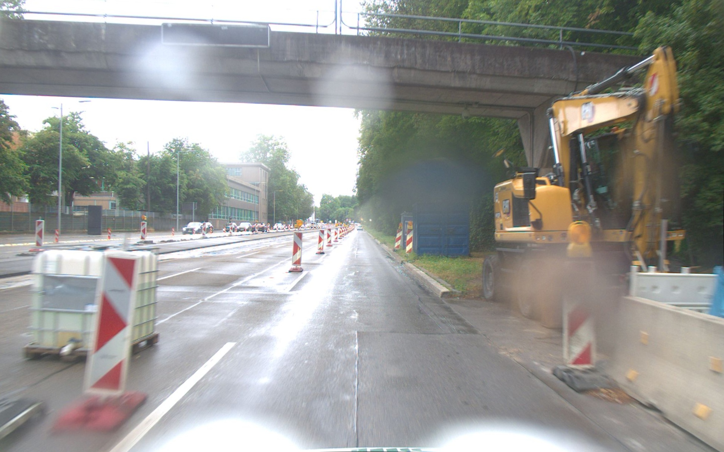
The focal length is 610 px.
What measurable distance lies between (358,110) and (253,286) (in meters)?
6.05

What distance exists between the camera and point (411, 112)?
18019 mm

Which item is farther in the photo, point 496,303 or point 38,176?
point 38,176

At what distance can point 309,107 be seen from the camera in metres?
18.0

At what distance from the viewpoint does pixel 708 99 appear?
12.5 meters

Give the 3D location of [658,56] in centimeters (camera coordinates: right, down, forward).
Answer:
(399, -217, 836)

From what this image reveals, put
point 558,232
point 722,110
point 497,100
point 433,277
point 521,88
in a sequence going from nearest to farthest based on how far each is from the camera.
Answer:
point 558,232 < point 722,110 < point 521,88 < point 497,100 < point 433,277

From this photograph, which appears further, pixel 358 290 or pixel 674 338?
pixel 358 290

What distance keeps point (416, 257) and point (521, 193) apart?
15.4 meters

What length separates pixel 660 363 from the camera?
545 centimetres

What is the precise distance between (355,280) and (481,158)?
9586 mm

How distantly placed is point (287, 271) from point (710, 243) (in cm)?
1226

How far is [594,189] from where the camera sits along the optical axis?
11.4m

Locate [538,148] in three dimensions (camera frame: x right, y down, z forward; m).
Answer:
(4.59, -1.90, 16.41)

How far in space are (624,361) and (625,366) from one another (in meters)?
0.45

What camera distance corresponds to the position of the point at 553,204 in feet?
34.6

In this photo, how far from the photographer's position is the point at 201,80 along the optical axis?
15085 millimetres

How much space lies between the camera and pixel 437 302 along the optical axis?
1281 cm

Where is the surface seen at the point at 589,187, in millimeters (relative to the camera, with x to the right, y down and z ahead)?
(4181, -632, 11507)

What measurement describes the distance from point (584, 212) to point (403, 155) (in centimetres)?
3478

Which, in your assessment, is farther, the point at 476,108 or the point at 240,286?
the point at 476,108

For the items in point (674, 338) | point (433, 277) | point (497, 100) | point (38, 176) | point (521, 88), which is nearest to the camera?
point (674, 338)

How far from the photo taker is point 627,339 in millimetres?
6141
